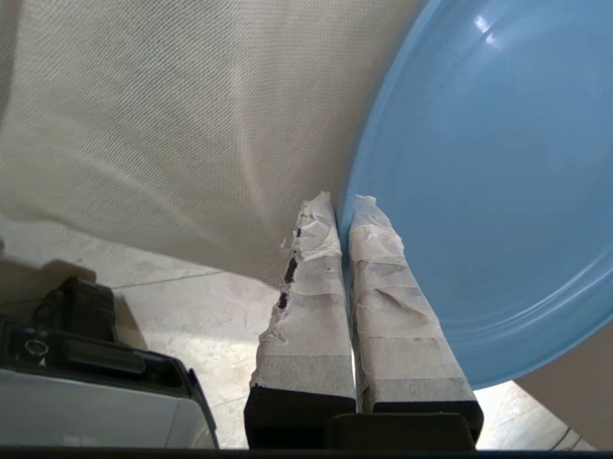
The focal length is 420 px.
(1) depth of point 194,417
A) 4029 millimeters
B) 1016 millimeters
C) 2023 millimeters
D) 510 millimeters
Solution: D
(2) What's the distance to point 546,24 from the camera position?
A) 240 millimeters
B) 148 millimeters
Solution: B
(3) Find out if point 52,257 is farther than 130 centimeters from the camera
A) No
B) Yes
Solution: A
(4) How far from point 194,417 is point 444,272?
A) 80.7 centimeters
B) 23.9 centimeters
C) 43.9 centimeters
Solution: C
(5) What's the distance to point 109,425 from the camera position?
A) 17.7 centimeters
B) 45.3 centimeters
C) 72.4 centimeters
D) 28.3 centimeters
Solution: B
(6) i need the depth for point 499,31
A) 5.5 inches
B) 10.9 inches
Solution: A
